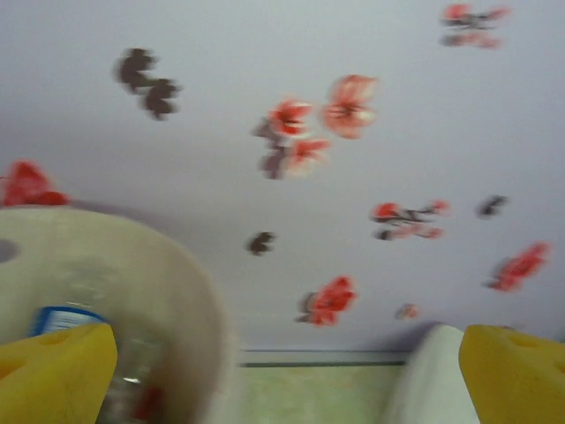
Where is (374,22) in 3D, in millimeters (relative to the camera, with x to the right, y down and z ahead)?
(87, -179, 327)

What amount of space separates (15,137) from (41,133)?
24 mm

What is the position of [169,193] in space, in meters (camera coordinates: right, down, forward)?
(-0.129, -0.020, 0.394)

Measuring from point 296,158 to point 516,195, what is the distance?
334 millimetres

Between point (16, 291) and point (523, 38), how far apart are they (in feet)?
1.850

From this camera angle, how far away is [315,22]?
318mm

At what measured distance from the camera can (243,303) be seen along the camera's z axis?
0.521 metres

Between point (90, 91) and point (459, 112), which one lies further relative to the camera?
point (459, 112)

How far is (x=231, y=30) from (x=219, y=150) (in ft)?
0.389

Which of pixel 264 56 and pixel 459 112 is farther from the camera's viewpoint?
pixel 459 112

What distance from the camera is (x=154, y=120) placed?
1.129 ft

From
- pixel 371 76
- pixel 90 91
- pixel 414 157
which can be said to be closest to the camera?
pixel 90 91

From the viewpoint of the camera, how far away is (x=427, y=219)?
487 millimetres

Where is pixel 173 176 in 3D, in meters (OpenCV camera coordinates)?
(-0.120, -0.039, 0.382)

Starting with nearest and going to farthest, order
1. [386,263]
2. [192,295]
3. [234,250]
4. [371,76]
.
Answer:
1. [192,295]
2. [371,76]
3. [234,250]
4. [386,263]

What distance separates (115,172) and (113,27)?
0.465ft

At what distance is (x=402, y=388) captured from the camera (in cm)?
52.7

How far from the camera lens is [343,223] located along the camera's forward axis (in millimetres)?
464

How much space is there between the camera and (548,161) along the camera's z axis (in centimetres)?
46.2

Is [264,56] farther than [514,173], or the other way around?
[514,173]

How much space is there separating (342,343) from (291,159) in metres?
0.389

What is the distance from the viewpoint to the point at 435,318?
0.633 meters

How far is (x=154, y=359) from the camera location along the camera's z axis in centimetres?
32.8
